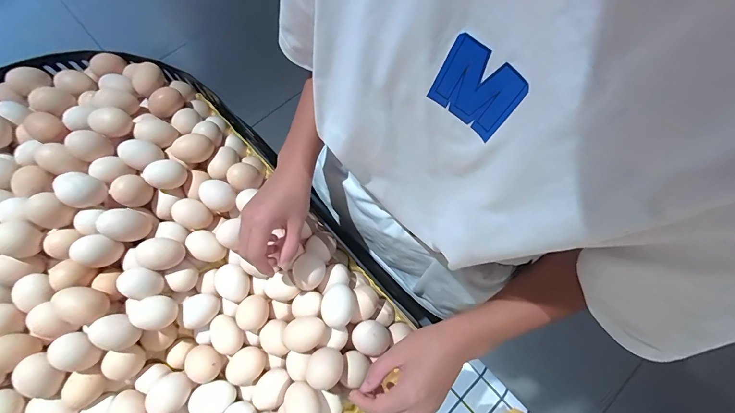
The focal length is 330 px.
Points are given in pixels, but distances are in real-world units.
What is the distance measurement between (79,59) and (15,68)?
0.082 metres

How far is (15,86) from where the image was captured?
504 millimetres

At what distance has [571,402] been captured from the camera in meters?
1.214

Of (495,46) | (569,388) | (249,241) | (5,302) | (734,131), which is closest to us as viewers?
(734,131)

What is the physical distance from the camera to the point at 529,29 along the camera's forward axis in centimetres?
16.8

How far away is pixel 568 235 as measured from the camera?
21.2 cm

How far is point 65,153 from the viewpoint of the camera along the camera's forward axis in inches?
17.65

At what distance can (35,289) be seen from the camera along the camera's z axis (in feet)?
1.336

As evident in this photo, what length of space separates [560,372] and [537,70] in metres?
1.445

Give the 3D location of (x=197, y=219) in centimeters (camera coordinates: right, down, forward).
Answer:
(-24.1, 1.9, 47.4)

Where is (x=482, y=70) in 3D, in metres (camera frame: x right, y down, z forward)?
(0.068, -0.080, 0.197)

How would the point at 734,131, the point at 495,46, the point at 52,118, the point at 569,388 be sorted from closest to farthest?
the point at 734,131 → the point at 495,46 → the point at 52,118 → the point at 569,388

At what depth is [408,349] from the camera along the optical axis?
0.344 meters

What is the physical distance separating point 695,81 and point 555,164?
0.218ft

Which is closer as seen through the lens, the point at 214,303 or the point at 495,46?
the point at 495,46

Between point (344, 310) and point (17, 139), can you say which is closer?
point (344, 310)

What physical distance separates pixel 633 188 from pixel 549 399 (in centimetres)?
136.7

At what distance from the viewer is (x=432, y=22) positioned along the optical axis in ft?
0.642

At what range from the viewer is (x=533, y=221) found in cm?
21.8

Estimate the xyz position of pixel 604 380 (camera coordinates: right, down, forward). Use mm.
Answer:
(886, 649, 1247)

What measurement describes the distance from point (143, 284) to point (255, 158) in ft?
0.772

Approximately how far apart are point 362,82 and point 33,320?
469 millimetres

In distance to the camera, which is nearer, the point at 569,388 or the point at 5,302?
the point at 5,302
